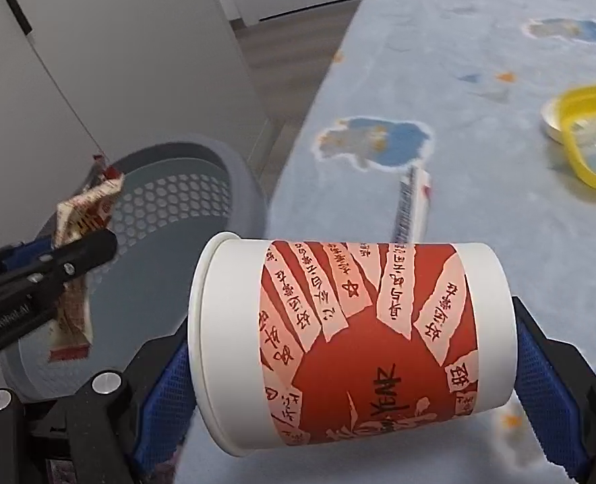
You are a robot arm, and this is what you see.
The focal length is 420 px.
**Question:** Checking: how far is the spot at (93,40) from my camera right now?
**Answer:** 57.1 centimetres

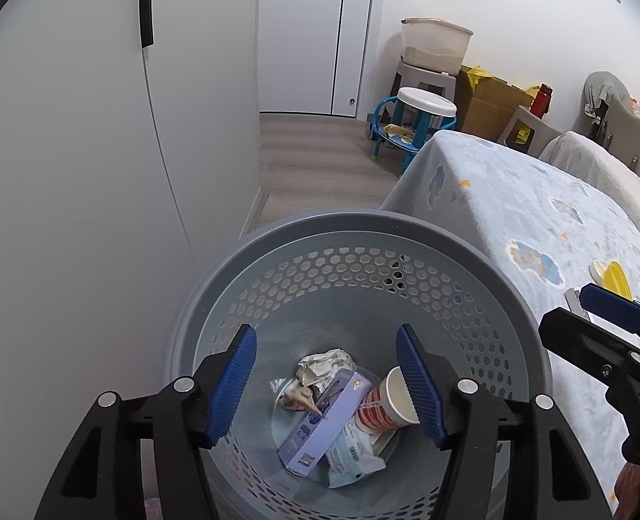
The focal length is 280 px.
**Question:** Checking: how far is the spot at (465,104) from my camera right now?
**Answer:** 118.5 centimetres

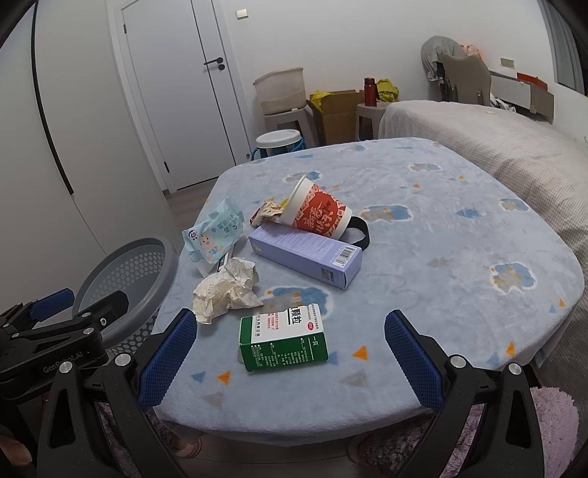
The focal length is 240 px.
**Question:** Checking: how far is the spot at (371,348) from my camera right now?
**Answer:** 19.7 centimetres

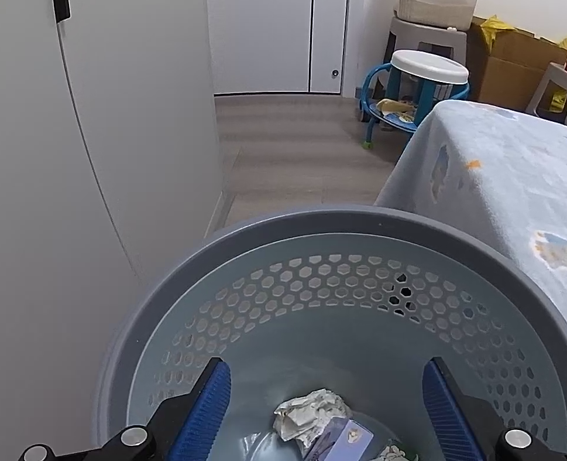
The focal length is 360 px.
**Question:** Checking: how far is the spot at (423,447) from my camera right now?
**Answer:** 30.0 centimetres

